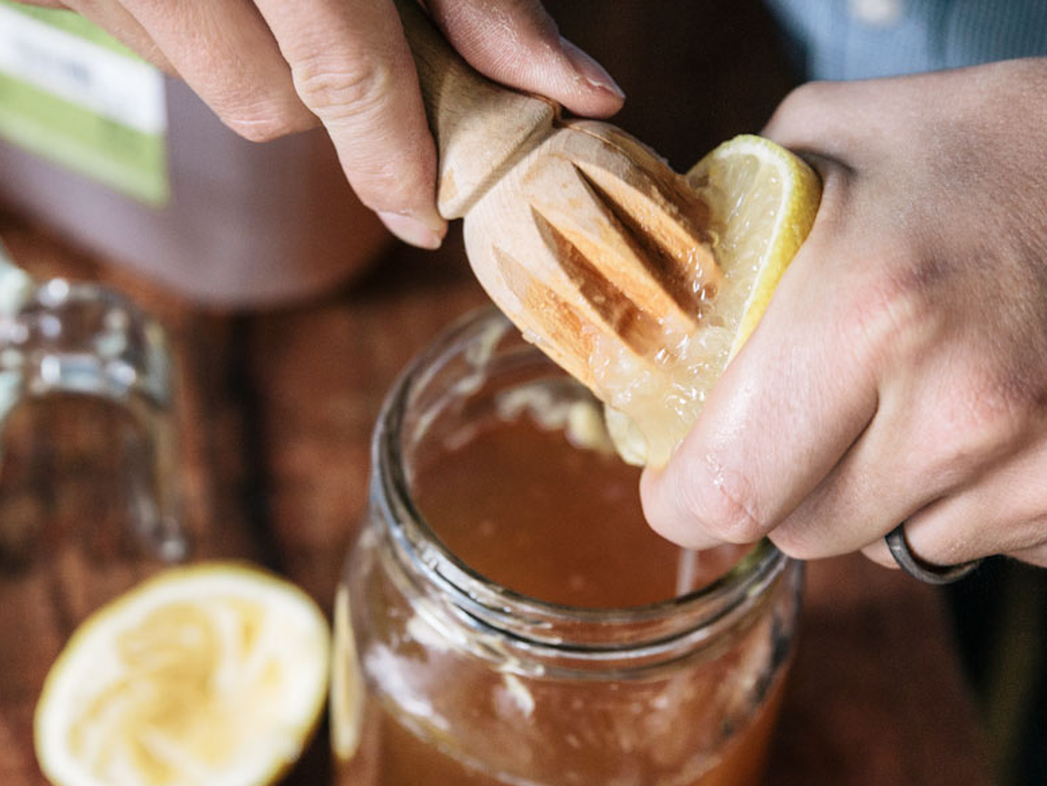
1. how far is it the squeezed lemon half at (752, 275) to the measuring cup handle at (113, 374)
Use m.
0.194 metres
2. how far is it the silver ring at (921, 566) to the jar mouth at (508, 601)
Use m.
0.073 metres
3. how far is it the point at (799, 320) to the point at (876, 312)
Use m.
0.013 metres
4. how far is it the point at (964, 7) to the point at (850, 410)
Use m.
0.265 metres
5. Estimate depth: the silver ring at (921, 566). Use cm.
35.4 centimetres
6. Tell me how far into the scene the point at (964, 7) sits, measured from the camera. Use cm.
55.2 centimetres
